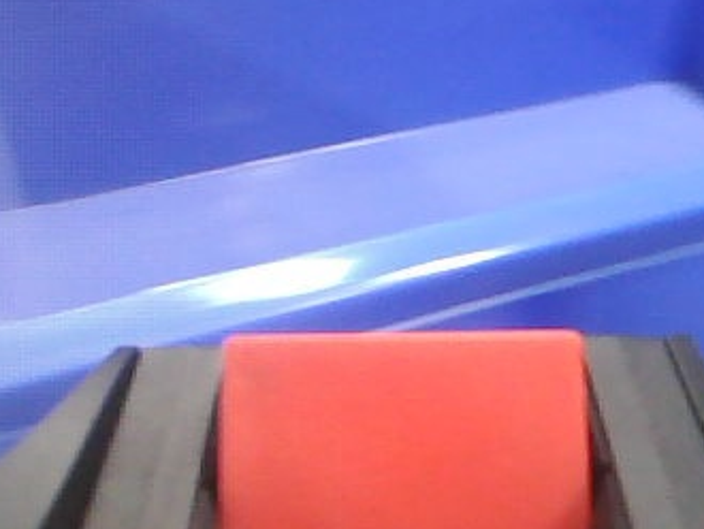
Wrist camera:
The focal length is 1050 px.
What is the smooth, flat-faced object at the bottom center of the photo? It looks like a red block.
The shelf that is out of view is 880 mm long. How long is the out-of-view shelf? 880 mm
How far is it from the surface at <208, 101> over to the red cube at pixel <402, 472> (cm)? A rough figure will do. 47 cm
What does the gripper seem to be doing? It seems to be holding an object between its jaws, perhaps to move or place it.
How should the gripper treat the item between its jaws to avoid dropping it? Keep a steady, even grip.
